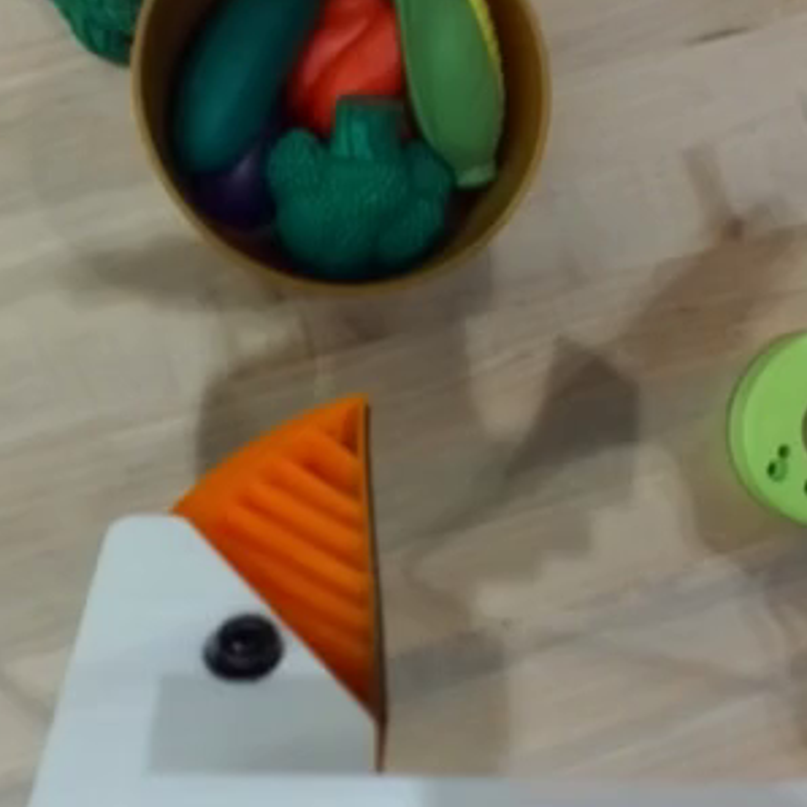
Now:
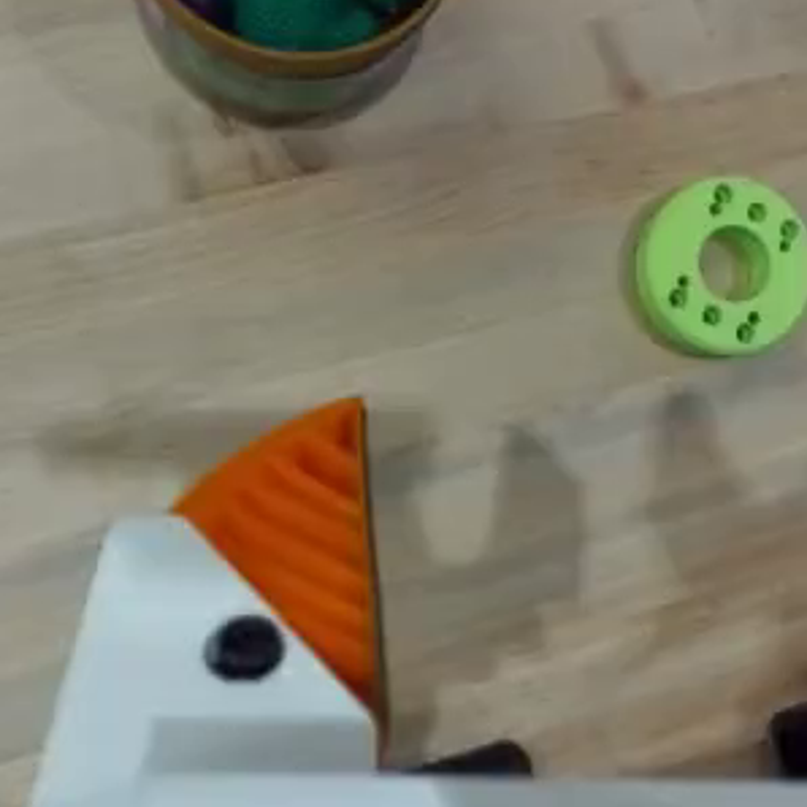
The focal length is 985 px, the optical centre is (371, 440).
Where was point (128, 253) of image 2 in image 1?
[172, 439]
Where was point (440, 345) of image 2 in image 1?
[510, 522]
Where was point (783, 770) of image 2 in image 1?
out of view
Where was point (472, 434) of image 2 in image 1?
[545, 616]
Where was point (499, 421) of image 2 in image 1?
[575, 600]
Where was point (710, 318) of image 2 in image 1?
out of view
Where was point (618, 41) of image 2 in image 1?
[715, 170]
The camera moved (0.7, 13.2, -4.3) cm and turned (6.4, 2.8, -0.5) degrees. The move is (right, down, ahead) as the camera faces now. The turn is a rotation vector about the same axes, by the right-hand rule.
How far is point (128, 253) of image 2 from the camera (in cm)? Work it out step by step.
In image 1: (172, 439)
Lens distortion: small
With the camera's turn undone = (172, 439) rotated by (-6.4, -2.8, 0.5) degrees = (119, 548)
Parallax in y = 548 - 253 = 295 px
Pixels from centre = 548 - 440 = 108 px
Depth = (focal length · move down - pixels from centre · move ahead) / parallax = (985 · 13.2 - 108 · (-4.3)) / 295 = (13002 - (-464.4)) / 295 = 13466.4 / 295 = 45.6 cm
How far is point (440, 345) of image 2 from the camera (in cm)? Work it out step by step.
In image 1: (510, 522)
Lens distortion: small
With the camera's turn undone = (510, 522) rotated by (-6.4, -2.8, 0.5) degrees = (462, 635)
Parallax in y = 635 - 345 = 290 px
Pixels from centre = 635 - 440 = 195 px
Depth = (focal length · move down - pixels from centre · move ahead) / parallax = (985 · 13.2 - 195 · (-4.3)) / 290 = (13002 - (-838.5)) / 290 = 13840.5 / 290 = 47.7 cm
